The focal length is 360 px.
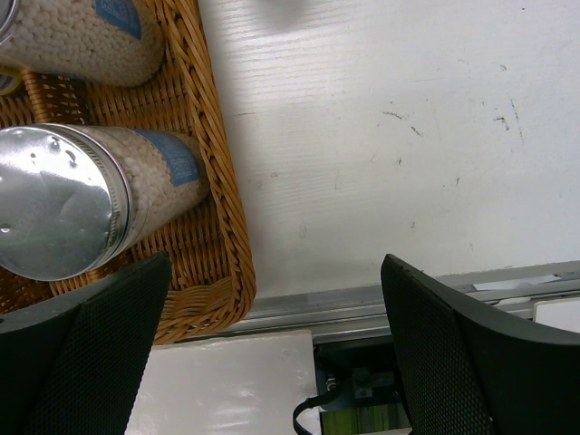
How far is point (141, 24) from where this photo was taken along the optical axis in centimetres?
20.8

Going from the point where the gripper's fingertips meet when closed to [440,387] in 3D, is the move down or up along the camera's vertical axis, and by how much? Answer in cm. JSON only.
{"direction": "down", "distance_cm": 2.6}

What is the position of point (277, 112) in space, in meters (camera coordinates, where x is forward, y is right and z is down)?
(0.269, -0.009, -0.083)

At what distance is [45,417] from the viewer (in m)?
0.076

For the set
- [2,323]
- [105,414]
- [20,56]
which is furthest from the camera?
[20,56]

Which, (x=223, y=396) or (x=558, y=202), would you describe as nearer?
(x=558, y=202)

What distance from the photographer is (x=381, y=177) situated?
0.932 feet

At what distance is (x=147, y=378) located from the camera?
0.328 meters

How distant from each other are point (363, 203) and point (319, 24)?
13.8 centimetres

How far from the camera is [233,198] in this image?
0.746ft

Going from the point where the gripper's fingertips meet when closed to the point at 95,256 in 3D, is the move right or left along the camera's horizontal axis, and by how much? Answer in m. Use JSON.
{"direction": "left", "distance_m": 0.065}

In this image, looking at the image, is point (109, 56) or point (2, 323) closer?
point (2, 323)

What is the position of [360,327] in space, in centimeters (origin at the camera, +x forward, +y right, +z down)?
(32.3, 6.4, 9.6)

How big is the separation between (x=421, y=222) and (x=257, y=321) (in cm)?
16.6

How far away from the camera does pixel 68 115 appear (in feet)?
0.771

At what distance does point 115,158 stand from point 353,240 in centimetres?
20.6

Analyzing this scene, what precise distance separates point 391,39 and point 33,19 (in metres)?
0.218

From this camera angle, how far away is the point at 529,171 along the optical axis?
0.933ft

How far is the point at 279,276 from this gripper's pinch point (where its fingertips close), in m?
0.160

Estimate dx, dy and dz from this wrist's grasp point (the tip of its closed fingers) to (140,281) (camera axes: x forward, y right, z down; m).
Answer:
(-0.029, -0.045, 0.003)

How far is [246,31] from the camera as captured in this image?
0.829ft

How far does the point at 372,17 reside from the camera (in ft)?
0.825

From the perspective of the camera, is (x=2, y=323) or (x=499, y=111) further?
(x=499, y=111)

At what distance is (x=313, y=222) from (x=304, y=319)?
3.61 inches

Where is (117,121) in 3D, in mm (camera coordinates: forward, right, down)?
(263, -129, -75)

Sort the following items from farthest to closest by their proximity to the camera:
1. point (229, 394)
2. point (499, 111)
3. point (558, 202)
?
point (229, 394), point (558, 202), point (499, 111)

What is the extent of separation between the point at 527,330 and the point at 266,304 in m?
0.256
